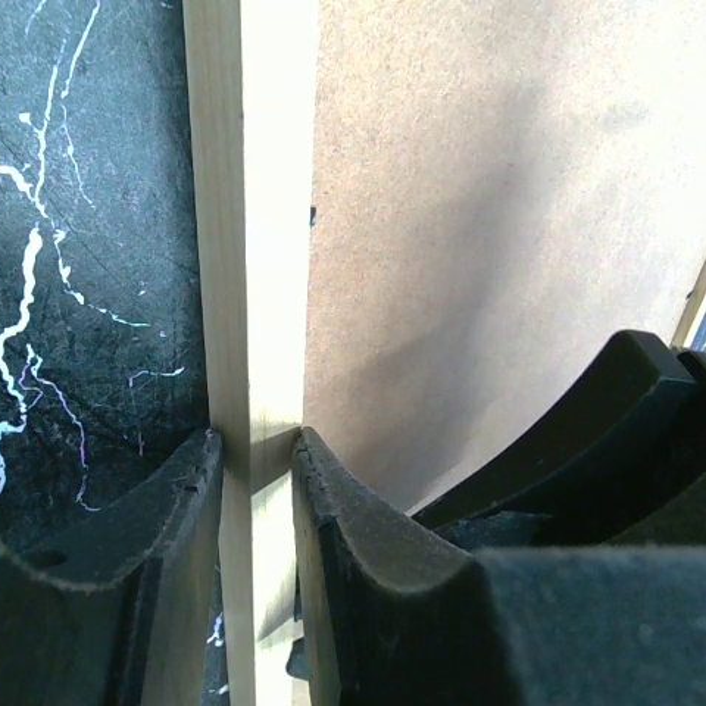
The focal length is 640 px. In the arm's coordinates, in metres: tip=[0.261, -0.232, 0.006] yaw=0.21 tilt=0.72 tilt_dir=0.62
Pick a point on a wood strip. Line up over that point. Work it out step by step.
Wood strip: pixel (699, 300)
Going straight down, the gripper lands at: (250, 435)
Error right in the image ≈ 0.340 m
Error up in the image ≈ -0.085 m, ignoring height (the point only appears above the landing spot because of the viewpoint)
Image right, in the arm's axes = (cos(yaw), sin(yaw)) = (cos(0.21), sin(0.21)) = (0.978, 0.208)
Image up, in the arm's axes = (-sin(yaw), cos(yaw)) = (-0.208, 0.978)
Move = error right * image right + error up * image up = 0.340 * (0.978, 0.208) + (-0.085) * (-0.208, 0.978) = (0.350, -0.012) m
New position = tip + move = (0.261, -0.232) + (0.350, -0.012) = (0.611, -0.244) m
Distance to move = sqrt(0.350^2 + (-0.012)^2) = 0.350 m
Lined up already (within 0.02 m)? 0.350 >= 0.02, so no
